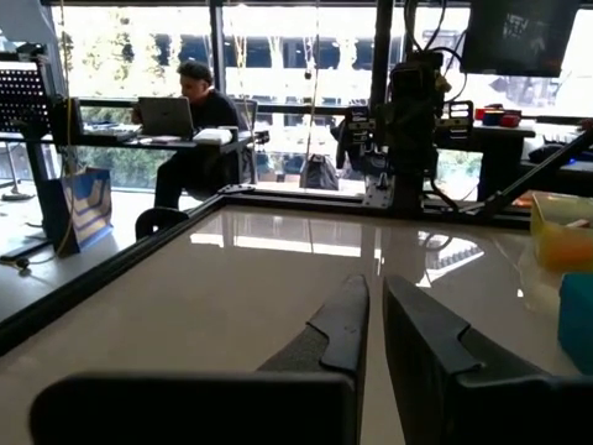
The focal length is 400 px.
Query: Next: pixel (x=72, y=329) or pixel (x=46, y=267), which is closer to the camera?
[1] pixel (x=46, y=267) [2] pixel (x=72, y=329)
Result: 2
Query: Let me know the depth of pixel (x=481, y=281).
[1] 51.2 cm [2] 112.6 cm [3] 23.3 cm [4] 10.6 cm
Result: 1
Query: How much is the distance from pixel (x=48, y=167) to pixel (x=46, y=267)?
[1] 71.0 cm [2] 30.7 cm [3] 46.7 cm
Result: 1
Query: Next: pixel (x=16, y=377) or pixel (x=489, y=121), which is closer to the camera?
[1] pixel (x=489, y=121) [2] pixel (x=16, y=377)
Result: 2
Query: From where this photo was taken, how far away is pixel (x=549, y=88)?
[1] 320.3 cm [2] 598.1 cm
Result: 1
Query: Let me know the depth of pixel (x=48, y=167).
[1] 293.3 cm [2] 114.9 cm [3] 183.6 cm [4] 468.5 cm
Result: 1
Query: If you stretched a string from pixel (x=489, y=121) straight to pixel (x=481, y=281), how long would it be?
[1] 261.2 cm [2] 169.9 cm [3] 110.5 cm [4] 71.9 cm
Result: 4
